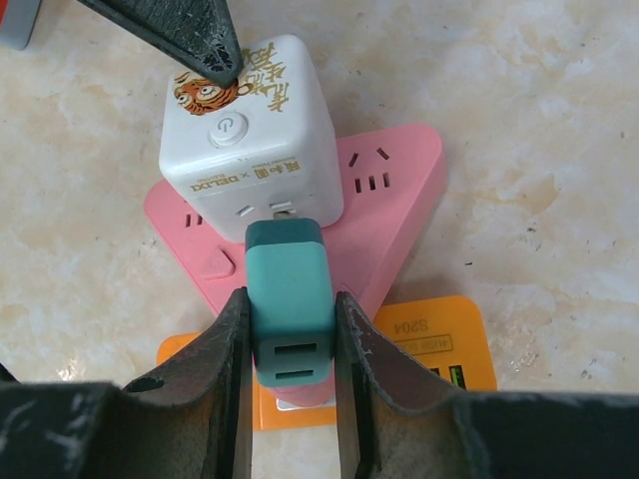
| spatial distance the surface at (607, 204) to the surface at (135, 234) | 255 mm |
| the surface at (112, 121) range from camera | 263 mm |
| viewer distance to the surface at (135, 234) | 257 mm |
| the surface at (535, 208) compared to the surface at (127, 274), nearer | the surface at (535, 208) |
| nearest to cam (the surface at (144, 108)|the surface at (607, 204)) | the surface at (607, 204) |
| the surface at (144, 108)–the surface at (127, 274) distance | 101 mm |
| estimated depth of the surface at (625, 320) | 206 mm |
